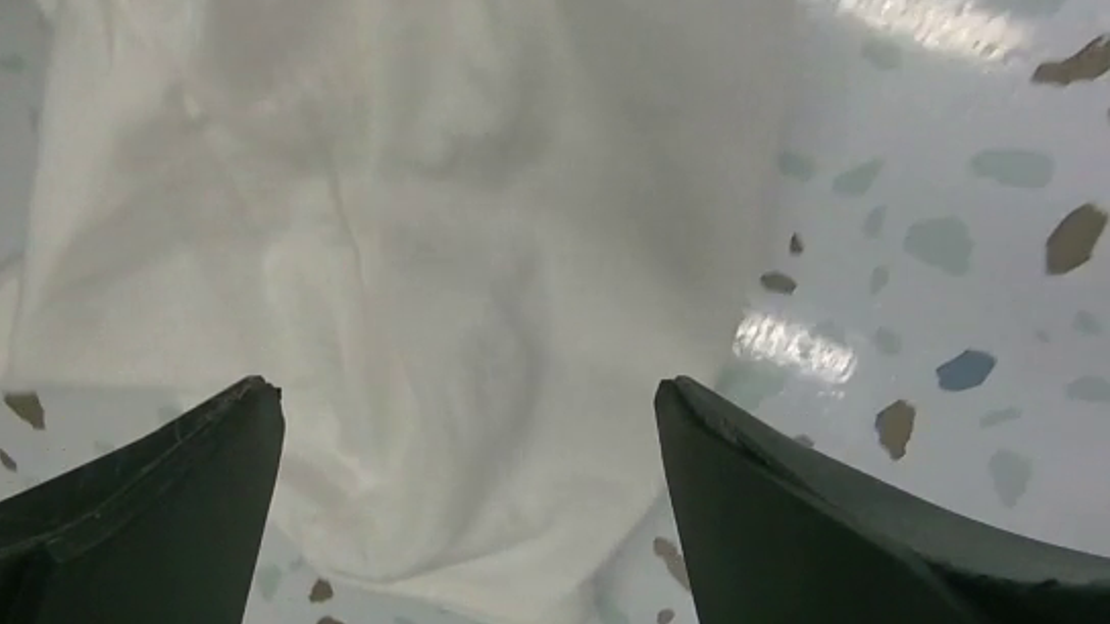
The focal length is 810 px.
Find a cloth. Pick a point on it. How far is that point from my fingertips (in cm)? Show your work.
Where the fingertips would meet: pixel (465, 394), depth: about 14.9 cm
Cloth: pixel (413, 113), depth: about 24.1 cm
Forward = object depth - fingertip depth = 24.1 - 14.9 = 9.2 cm
Right of the fingertips: about -1.7 cm
Down from the fingertips: about -7.3 cm
Total distance = sqrt(forward^2 + right^2 + down^2) = sqrt(9.2^2 + (-1.7)^2 + (-7.3)^2) = 11.9 cm
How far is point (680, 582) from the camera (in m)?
0.273
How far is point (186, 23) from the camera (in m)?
0.246
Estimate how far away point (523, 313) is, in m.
0.254
